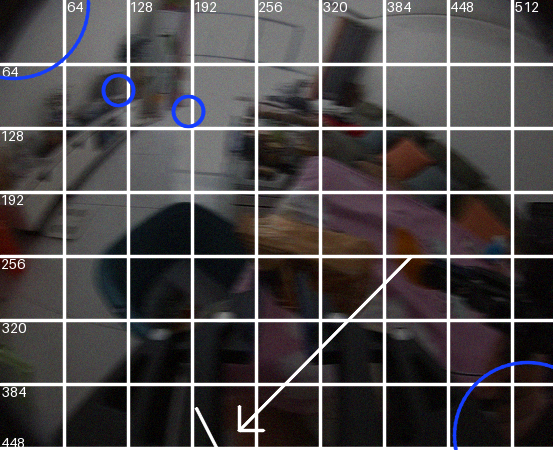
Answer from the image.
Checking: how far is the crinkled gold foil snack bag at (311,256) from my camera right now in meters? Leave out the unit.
0.13
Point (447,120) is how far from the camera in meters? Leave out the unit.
1.48
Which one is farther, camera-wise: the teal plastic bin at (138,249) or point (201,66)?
point (201,66)
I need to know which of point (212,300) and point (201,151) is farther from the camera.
point (201,151)
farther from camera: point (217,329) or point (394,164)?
point (394,164)
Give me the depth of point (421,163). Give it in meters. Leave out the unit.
1.52
